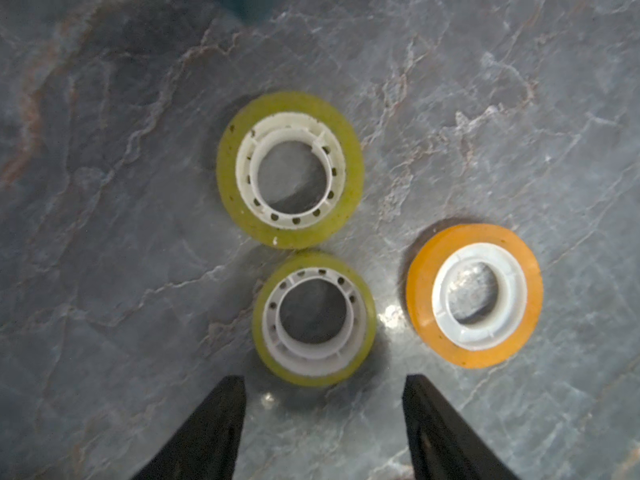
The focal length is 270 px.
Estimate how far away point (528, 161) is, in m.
0.11
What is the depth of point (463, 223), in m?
0.11
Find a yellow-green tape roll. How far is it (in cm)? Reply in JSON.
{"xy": [283, 117], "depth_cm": 8.8}
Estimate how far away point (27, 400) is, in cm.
10.2
